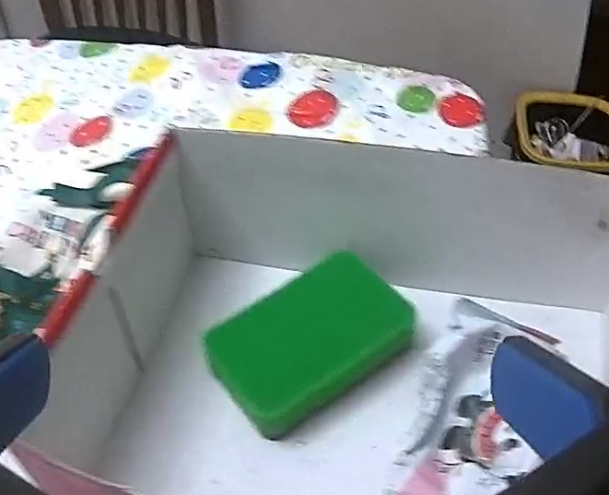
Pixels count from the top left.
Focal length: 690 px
**Question:** I want to know how far the spot at column 79, row 437 is from the camera. In centimeters, please. Answer in JSON.
**Answer:** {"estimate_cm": 33.0}

**Question:** Distance from camera to the spot at column 257, row 236 minus distance to the spot at column 342, row 467: what is it? In centimeters, please. Answer in JSON.
**Answer:** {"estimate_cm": 8.1}

**Question:** the depth at the spot at column 2, row 93? In centimeters, please. Answer in JSON.
**Answer:** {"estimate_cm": 62.3}

**Question:** i need the depth for the spot at column 533, row 223
In centimeters, please. Answer in JSON.
**Answer:** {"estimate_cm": 37.2}

**Question:** Range to the spot at column 443, row 457? In centimeters, please. Answer in JSON.
**Answer:** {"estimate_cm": 32.8}

**Question:** Quick one: depth of the spot at column 254, row 467? In centimeters, please. Answer in JSON.
**Answer:** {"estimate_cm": 35.4}

